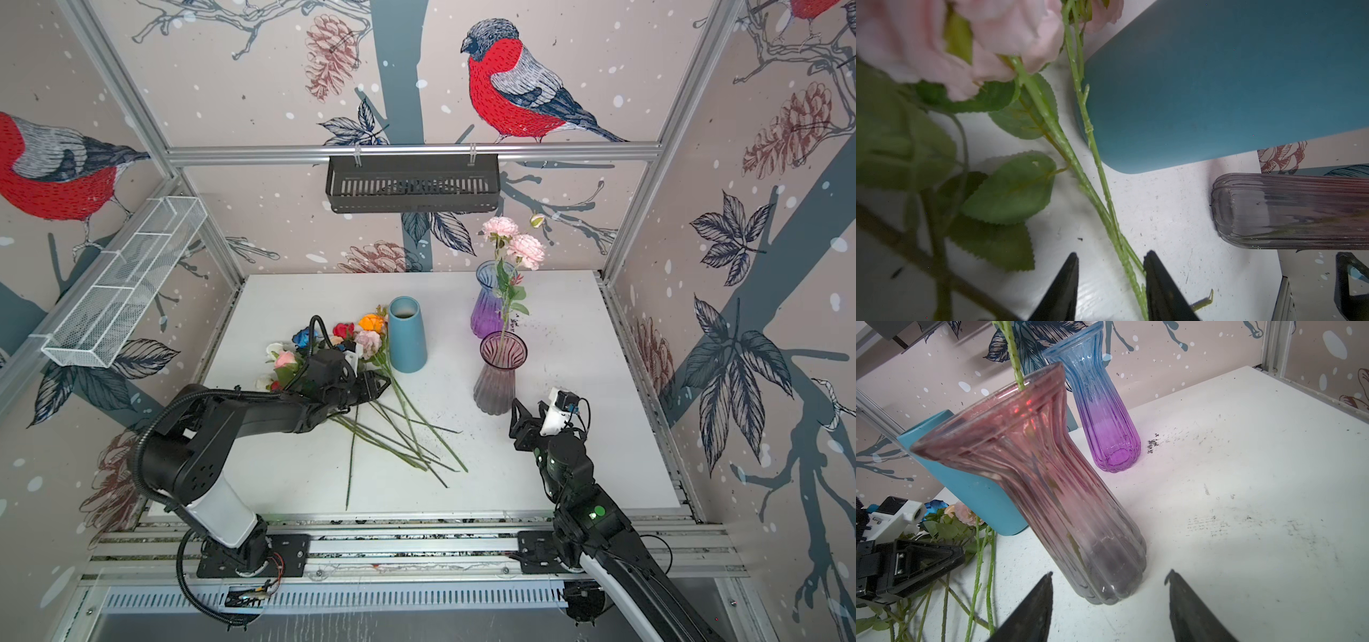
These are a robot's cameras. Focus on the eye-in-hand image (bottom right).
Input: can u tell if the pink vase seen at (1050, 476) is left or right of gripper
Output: left
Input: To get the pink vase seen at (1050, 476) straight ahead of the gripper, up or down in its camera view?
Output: up
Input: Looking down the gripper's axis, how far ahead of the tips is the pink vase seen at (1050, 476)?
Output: 4.7 centimetres
